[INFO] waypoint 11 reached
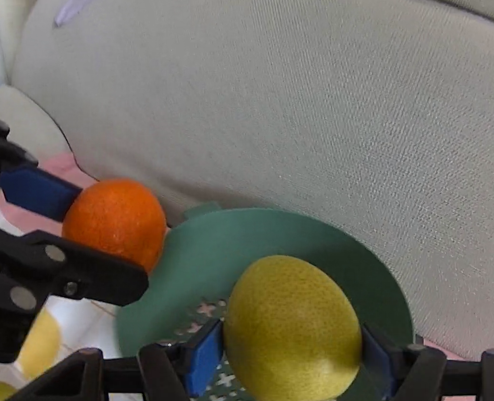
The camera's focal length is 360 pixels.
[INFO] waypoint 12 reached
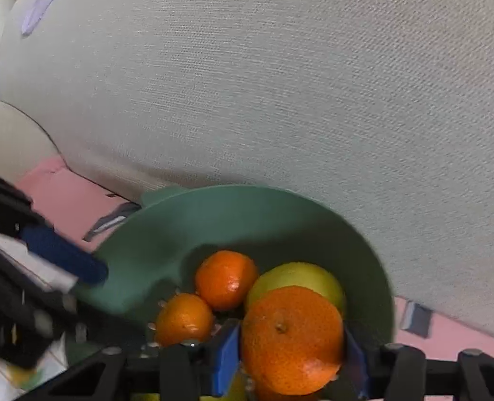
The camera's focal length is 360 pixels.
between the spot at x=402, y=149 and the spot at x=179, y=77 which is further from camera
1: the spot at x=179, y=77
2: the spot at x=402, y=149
1
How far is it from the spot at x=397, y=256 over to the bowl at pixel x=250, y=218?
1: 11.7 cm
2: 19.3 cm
1
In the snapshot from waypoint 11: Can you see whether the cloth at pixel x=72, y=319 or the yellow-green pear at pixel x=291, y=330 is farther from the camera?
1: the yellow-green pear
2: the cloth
2
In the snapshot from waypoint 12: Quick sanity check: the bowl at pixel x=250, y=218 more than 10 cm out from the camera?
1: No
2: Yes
2
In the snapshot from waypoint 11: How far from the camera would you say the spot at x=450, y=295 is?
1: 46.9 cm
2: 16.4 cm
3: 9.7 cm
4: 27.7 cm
4
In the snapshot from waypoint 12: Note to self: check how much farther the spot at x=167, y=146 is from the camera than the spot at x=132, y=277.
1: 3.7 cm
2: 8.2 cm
2
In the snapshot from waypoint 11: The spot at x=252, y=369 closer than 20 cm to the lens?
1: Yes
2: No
1
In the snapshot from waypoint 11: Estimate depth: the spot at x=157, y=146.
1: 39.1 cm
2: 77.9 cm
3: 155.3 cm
1
